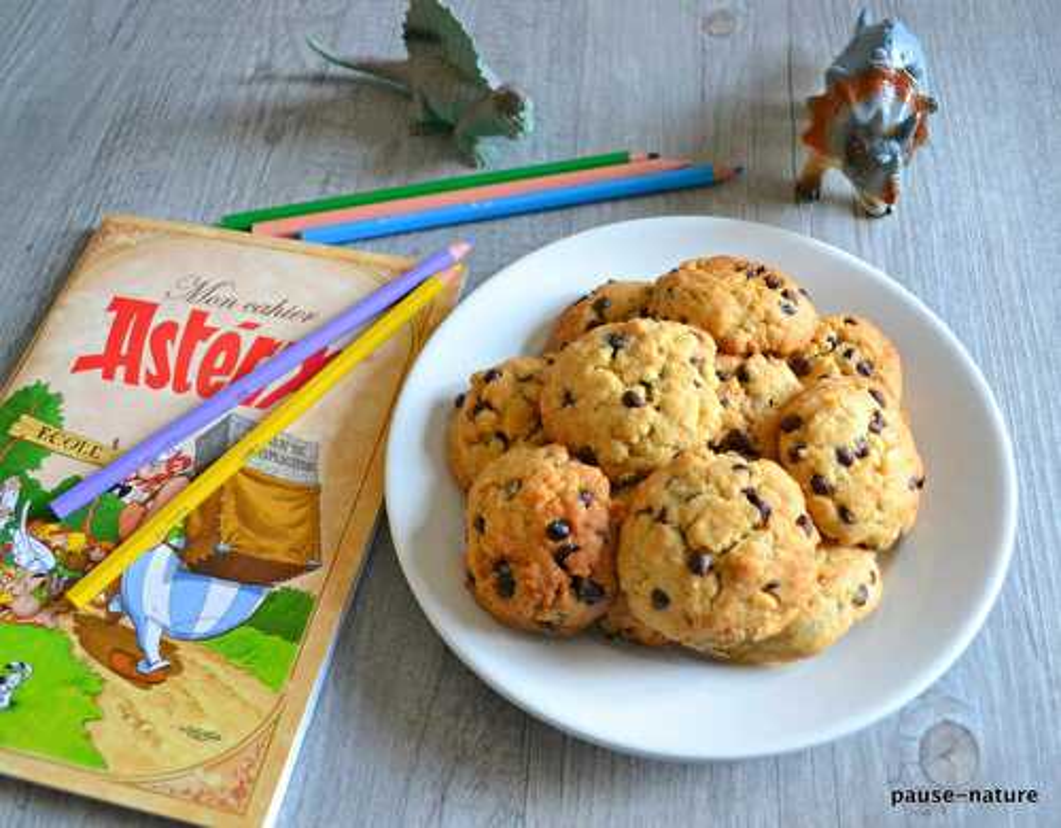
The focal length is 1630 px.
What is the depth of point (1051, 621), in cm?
52.0
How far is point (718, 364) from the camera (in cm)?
49.9
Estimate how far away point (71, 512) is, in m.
0.540
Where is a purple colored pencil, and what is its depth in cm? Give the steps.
Location: (255, 383)
Opposite edges: (51, 510), (467, 243)
Apparent size = √((467 - 51)² + (510 - 243)²) = 494 px
Real size ≈ 17.0 cm
Depth = focal length × real size / apparent size = 1630 × 17.0 / 494 = 56.1 cm
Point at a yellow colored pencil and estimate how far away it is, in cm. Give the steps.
Location: (253, 444)
Opposite edges: (71, 601), (453, 270)
Apparent size = √((453 - 71)² + (601 - 270)²) = 505 px
Real size ≈ 16.9 cm
Depth = focal length × real size / apparent size = 1630 × 16.9 / 505 = 54.5 cm
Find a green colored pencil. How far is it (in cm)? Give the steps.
Location: (423, 190)
Opposite edges: (219, 223), (644, 156)
Apparent size = √((644 - 219)² + (223 - 156)²) = 430 px
Real size ≈ 16.3 cm
Depth = focal length × real size / apparent size = 1630 × 16.3 / 430 = 61.8 cm
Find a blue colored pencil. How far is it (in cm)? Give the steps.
Location: (520, 202)
Opposite edges: (300, 236), (737, 168)
Apparent size = √((737 - 300)² + (236 - 168)²) = 442 px
Real size ≈ 16.6 cm
Depth = focal length × real size / apparent size = 1630 × 16.6 / 442 = 61.2 cm
